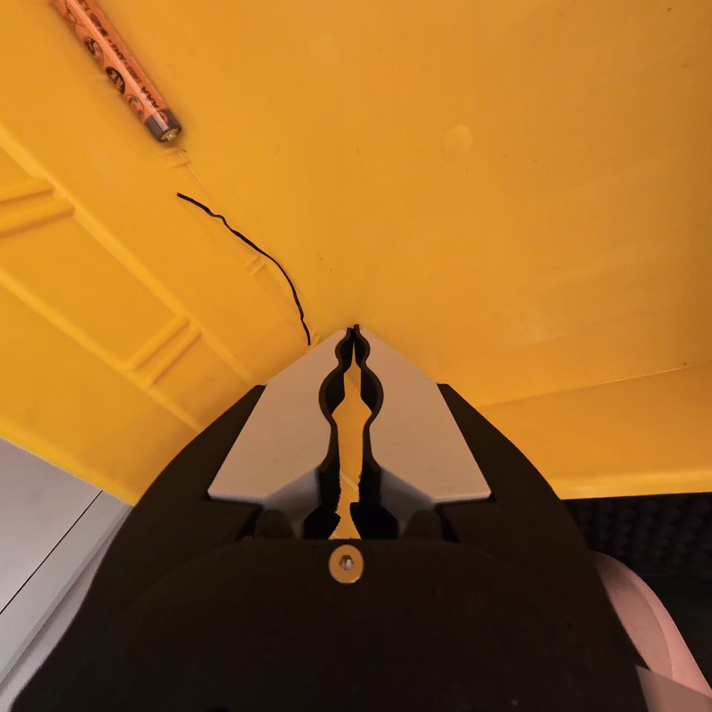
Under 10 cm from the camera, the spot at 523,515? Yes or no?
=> yes
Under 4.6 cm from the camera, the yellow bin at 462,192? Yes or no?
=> no
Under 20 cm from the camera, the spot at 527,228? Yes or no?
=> yes
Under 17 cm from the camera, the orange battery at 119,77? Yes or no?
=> yes
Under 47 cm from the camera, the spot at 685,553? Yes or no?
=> yes
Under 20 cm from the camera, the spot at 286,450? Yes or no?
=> yes
